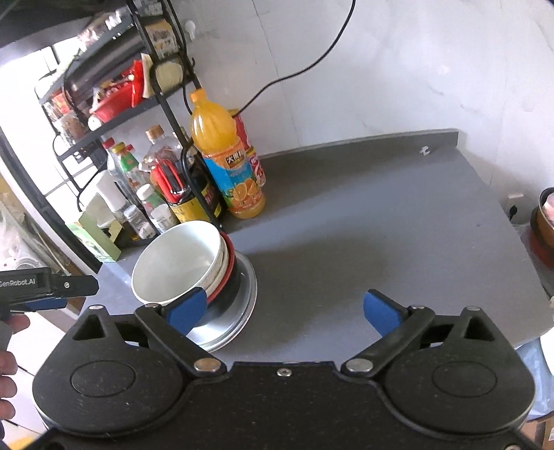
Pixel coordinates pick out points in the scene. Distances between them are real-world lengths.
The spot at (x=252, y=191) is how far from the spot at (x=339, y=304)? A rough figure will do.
About 11 inches.
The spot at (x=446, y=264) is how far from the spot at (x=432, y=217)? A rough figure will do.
About 4 inches.
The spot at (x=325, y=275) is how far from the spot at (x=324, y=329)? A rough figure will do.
About 4 inches.
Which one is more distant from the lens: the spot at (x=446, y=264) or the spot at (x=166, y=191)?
The spot at (x=166, y=191).
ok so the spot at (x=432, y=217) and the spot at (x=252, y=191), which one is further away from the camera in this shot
The spot at (x=252, y=191).
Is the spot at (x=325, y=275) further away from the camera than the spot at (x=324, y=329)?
Yep.
